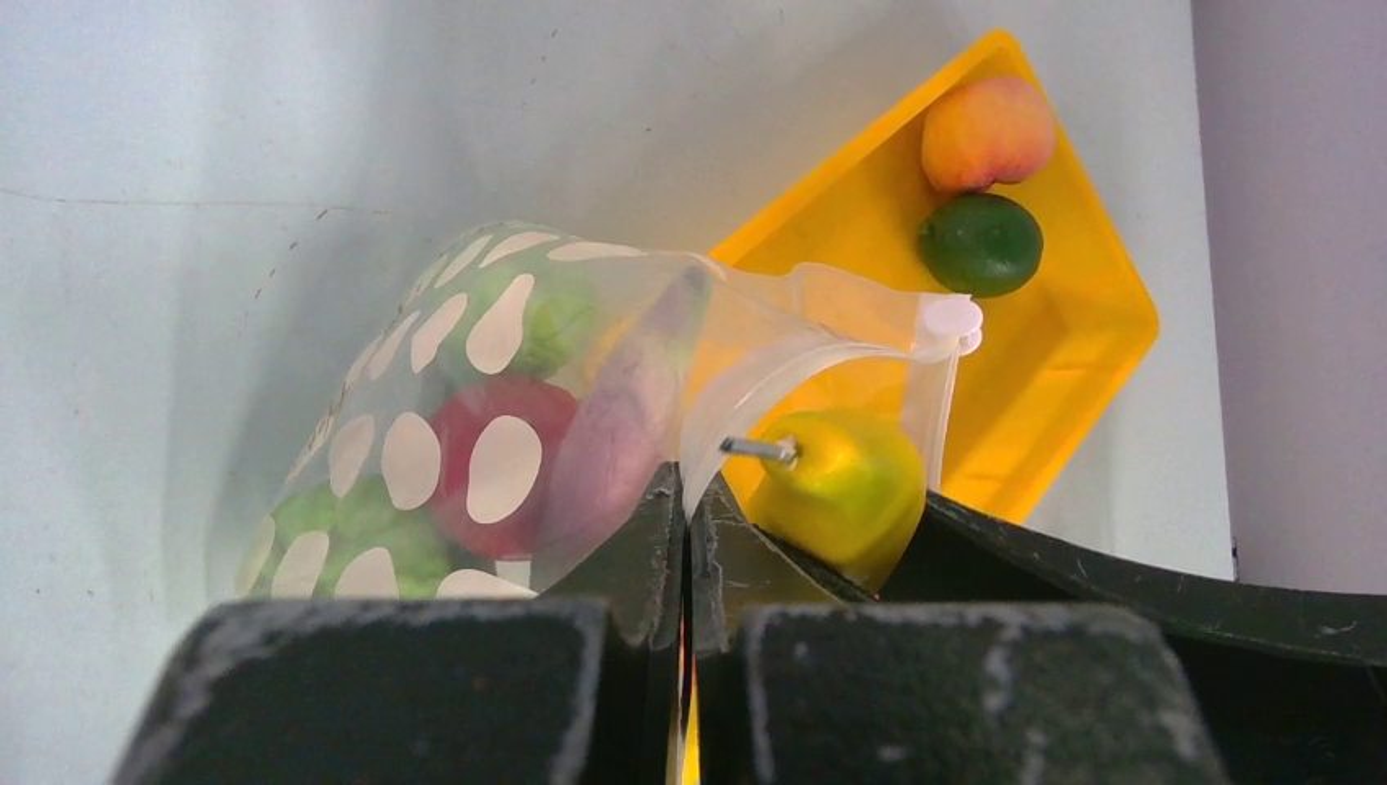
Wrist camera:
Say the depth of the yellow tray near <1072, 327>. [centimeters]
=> 54.2 cm
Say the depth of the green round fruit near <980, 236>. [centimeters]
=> 44.4 cm
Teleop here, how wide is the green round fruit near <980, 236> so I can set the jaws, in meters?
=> 0.077 m
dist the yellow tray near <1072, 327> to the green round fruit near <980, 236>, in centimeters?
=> 15.5 cm
